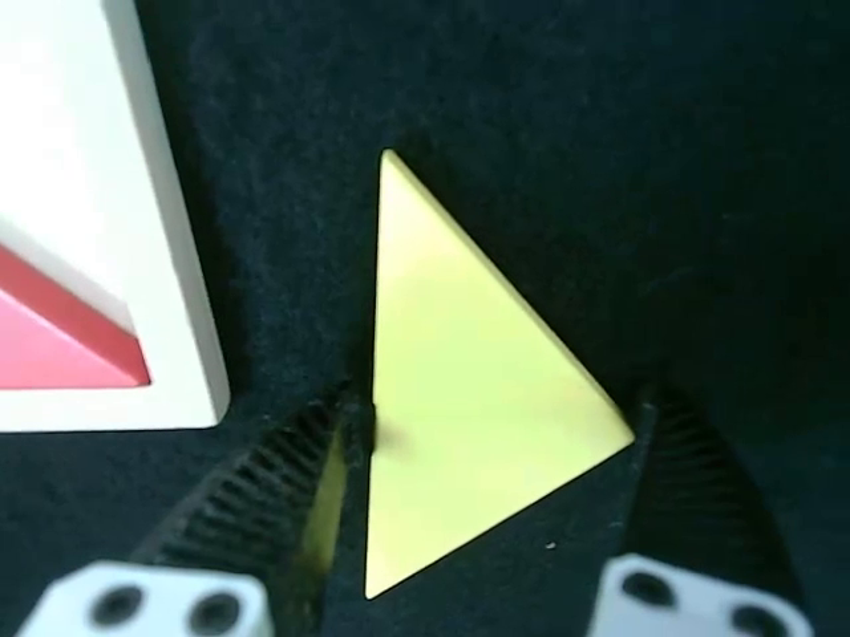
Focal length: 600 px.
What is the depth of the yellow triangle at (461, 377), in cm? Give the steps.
True span ≈ 4.0 cm
Edges: (375, 374), (595, 382)
Span in the image = √((595 − 375)² + (382 − 374)²) = 220 px
Distance from the camera = focal length × true span ÷ span in the image = 600 × 4.0 ÷ 220 = 10.9 cm
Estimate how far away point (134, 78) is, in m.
0.088
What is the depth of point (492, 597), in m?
0.143
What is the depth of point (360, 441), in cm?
11.6
